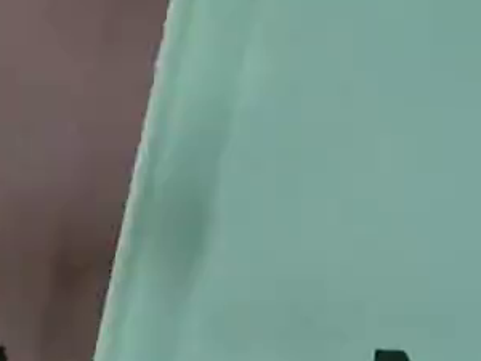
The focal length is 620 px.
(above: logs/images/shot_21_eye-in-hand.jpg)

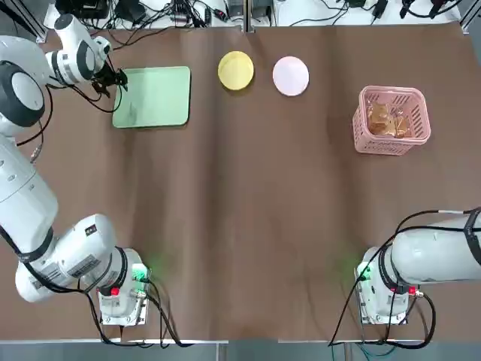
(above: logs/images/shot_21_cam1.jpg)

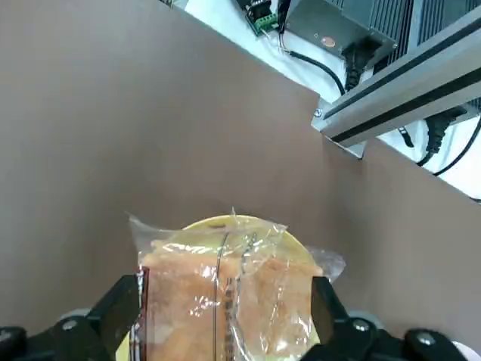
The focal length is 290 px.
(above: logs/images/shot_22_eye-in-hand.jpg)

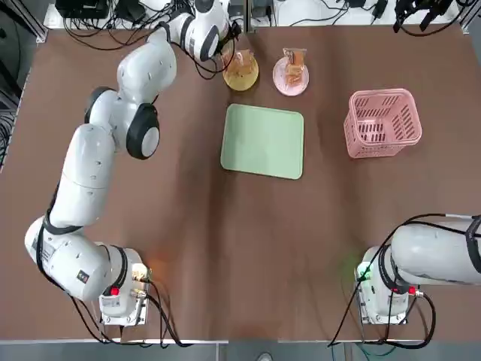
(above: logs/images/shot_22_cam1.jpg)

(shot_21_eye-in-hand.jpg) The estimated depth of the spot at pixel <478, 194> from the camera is 18.6 cm.
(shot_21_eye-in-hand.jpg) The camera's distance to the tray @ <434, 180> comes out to 18.4 cm.
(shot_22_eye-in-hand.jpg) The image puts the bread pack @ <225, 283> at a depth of 18.0 cm.
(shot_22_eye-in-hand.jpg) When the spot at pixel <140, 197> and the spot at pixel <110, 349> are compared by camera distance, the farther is the spot at pixel <140, 197>.
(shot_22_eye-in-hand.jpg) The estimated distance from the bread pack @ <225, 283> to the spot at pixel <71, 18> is 26.7 cm.
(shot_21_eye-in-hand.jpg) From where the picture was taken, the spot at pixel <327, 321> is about 18.8 cm away.
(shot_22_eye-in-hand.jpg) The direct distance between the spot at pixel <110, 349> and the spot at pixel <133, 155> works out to 17.9 cm.
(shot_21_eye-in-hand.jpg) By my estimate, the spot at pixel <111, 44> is 17.1 cm from the camera.
